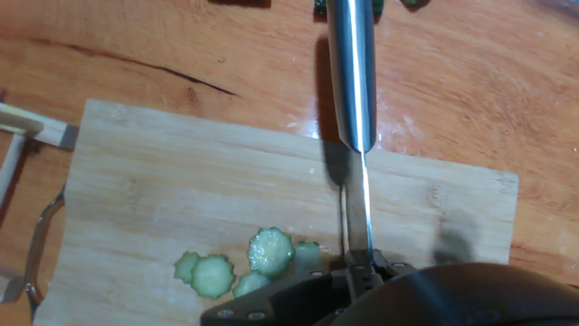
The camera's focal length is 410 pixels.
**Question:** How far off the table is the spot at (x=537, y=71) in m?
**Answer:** Roughly 0.000 meters

